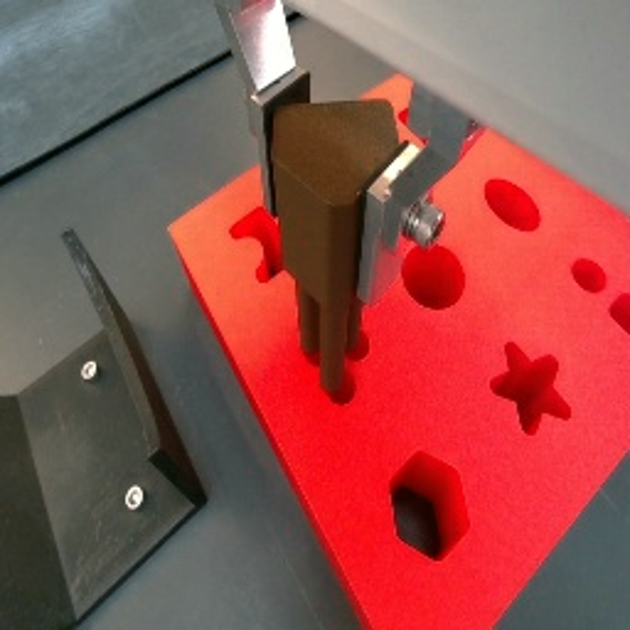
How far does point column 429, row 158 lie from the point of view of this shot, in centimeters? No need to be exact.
10 cm
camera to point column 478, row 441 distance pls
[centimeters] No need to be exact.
18 cm
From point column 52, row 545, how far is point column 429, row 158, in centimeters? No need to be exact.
24 cm
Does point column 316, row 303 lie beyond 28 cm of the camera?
no
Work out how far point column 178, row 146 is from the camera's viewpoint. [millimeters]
344 mm
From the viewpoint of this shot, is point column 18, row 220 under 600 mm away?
yes
